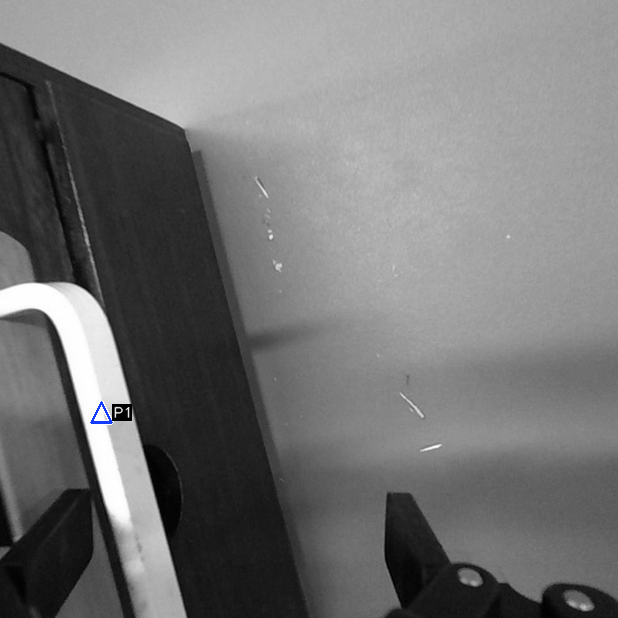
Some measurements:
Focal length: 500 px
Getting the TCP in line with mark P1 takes 3 cm left and 4 cm up.
